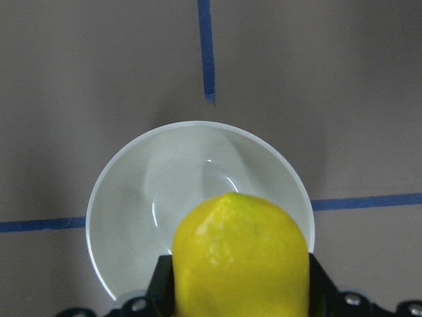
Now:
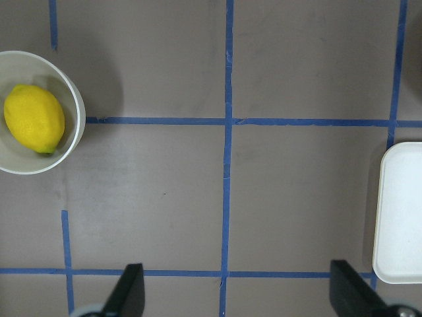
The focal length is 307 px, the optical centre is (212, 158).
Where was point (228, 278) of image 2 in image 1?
out of view
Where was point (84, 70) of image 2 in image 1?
[260, 130]
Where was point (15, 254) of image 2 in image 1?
out of view
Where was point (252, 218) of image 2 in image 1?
out of view
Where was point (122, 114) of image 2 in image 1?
[325, 195]
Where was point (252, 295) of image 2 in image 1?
out of view
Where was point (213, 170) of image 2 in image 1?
out of view
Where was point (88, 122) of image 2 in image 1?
hidden
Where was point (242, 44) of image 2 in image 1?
out of view
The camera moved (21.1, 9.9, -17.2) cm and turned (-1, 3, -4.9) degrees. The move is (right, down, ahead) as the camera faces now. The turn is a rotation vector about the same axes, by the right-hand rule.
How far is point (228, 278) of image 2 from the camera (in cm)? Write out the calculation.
In image 1: out of view, so can't triangulate
Depth by eye ≈ 48.8 cm
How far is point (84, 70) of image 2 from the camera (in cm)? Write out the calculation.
In image 1: (260, 130)
Lens distortion: small
With the camera's turn undone = (260, 130) rotated by (1, -3, 4.9) degrees = (246, 128)
Disparity in x = 246 − 84 = 162 px
Pixels from centre = 246 − 212 = 34 px
Depth = (focal length × move right − pixels from centre × move ahead) / disparity = (307 × 21.1 − 34 × (-17.2)) / 162 = (6477.7 − (-584.8)) / 162 = 7062.5 / 162 = 43.6 cm
